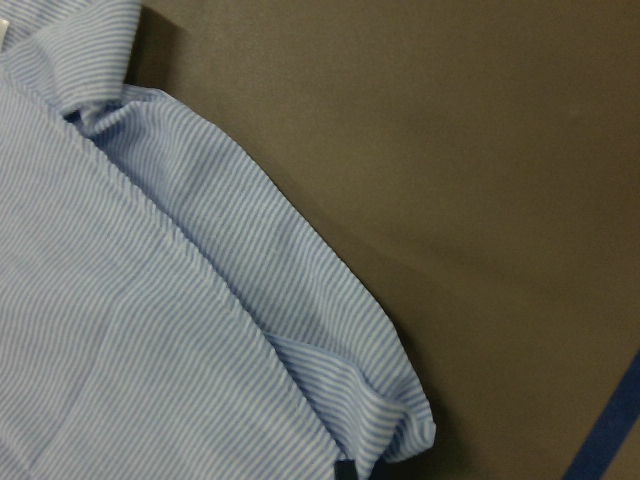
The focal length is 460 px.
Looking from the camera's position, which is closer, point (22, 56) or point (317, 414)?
point (317, 414)

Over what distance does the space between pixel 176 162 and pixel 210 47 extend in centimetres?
5.1

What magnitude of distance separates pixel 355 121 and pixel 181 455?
0.456ft

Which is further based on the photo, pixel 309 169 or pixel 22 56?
pixel 22 56

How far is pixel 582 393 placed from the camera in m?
0.153

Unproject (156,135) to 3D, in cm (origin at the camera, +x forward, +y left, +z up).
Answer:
(18.8, 6.7, 4.2)

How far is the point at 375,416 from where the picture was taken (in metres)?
0.141

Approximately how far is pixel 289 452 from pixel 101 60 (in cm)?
16.5

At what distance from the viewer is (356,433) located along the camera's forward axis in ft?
0.484

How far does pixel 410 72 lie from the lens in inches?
6.75

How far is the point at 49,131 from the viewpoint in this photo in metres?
0.190

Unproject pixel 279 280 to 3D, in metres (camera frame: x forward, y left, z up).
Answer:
(0.176, 0.016, -0.016)

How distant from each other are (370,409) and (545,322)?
0.220 ft

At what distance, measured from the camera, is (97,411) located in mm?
179

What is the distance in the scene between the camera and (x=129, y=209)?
181mm

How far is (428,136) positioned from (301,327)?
0.085m

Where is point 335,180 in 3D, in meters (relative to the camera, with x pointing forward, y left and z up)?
(0.176, -0.005, 0.022)

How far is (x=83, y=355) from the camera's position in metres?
0.181

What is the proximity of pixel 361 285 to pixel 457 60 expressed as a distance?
8.9cm

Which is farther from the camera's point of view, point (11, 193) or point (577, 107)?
point (11, 193)

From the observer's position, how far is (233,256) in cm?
17.9
